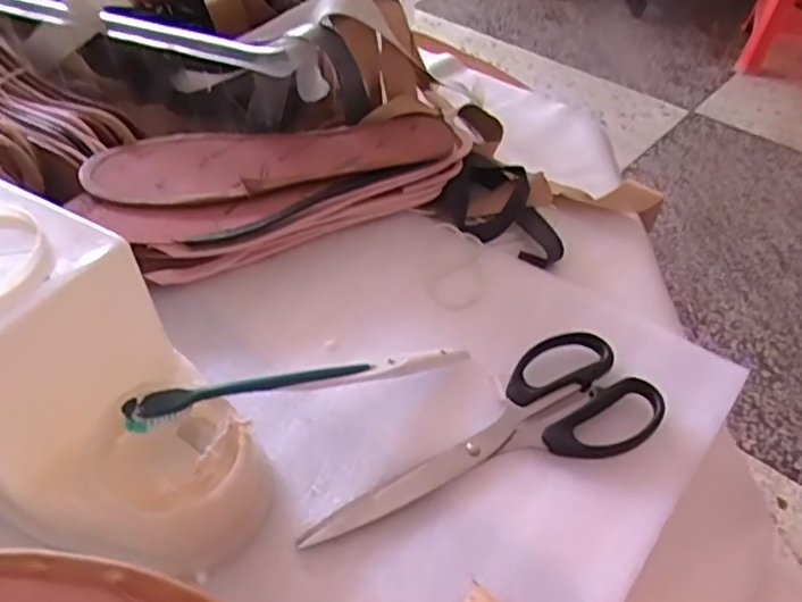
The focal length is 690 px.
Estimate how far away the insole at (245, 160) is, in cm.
48.3
